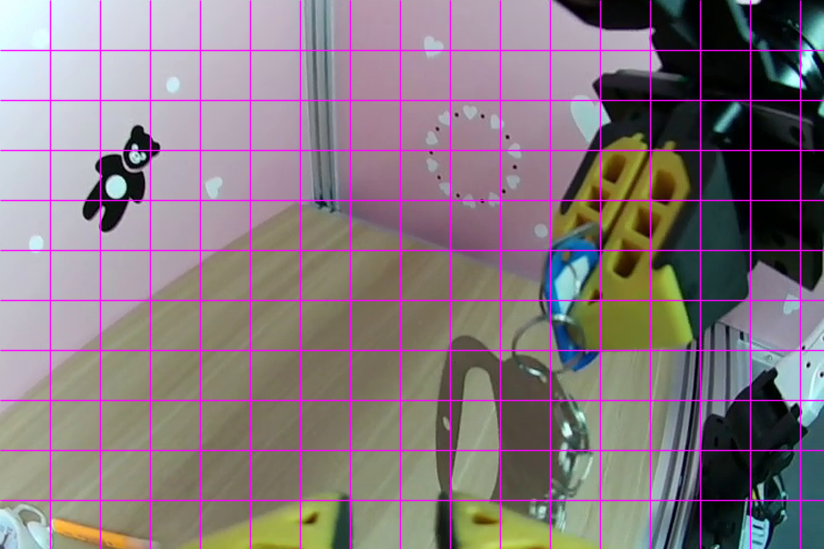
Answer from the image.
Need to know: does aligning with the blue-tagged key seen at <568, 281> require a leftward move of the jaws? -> No
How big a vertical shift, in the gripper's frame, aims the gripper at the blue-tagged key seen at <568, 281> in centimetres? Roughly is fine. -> Up 3 cm
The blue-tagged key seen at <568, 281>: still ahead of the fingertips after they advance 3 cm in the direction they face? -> Yes
